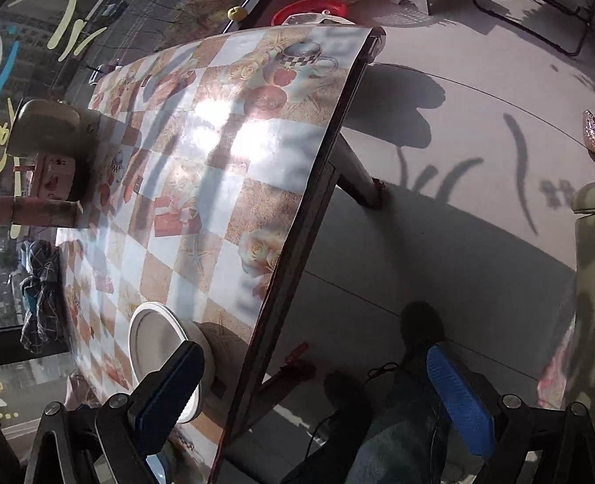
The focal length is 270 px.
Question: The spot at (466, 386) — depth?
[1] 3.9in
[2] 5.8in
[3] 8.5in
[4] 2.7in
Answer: [4] 2.7in

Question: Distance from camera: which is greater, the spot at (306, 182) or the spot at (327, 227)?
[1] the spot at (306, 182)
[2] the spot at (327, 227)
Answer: [2] the spot at (327, 227)

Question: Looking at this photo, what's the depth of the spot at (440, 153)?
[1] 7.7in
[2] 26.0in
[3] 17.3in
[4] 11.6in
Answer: [2] 26.0in

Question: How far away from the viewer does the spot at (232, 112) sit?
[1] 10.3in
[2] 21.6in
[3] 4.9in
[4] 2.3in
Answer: [1] 10.3in

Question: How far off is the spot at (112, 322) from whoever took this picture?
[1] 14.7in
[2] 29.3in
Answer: [1] 14.7in

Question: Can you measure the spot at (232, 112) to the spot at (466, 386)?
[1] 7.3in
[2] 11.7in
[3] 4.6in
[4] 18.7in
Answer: [2] 11.7in

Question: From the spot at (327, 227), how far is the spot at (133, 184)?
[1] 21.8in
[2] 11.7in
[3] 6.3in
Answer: [1] 21.8in

